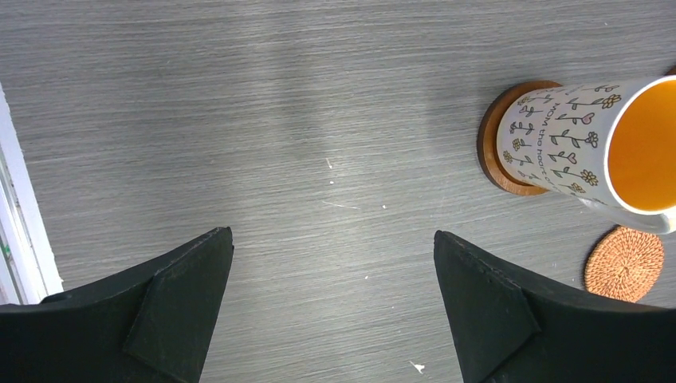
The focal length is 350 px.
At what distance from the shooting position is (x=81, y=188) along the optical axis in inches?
11.16

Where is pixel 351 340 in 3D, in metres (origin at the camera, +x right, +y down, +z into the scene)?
(0.015, 0.151, 0.354)

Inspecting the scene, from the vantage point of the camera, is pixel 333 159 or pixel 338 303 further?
pixel 338 303

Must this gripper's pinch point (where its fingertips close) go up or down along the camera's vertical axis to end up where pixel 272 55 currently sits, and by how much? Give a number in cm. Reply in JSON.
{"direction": "up", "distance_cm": 13.2}

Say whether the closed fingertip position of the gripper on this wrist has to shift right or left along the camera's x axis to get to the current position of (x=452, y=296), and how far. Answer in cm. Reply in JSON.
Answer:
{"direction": "right", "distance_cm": 4.4}

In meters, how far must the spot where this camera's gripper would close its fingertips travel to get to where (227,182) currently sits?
0.180

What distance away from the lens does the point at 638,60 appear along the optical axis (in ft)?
1.104

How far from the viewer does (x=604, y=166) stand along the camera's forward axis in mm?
209

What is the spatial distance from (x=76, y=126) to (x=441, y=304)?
1.221 ft

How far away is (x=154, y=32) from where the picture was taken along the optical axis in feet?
0.877

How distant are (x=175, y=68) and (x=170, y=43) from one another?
0.062ft

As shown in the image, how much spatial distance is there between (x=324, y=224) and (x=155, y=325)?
0.784ft

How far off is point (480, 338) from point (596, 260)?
36.4cm

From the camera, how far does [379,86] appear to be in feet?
0.995

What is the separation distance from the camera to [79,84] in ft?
0.876

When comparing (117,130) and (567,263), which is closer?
(117,130)

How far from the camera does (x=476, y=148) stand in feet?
1.082

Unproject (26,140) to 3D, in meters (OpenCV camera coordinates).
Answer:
(-0.246, -0.043, 0.270)

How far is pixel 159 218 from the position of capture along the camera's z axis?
298mm

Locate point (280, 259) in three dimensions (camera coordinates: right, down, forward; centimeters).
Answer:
(-5.4, 6.2, 32.4)

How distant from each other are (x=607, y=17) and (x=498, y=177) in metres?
0.182

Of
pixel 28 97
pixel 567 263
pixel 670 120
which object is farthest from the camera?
pixel 567 263

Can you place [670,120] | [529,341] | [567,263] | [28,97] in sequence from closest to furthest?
[529,341], [670,120], [28,97], [567,263]

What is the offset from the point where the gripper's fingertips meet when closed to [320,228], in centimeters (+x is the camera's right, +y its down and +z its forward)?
(-1.4, 1.5, 17.4)

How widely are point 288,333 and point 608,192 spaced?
0.951ft

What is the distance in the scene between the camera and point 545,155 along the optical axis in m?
0.256

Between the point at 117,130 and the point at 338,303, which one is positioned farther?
the point at 338,303
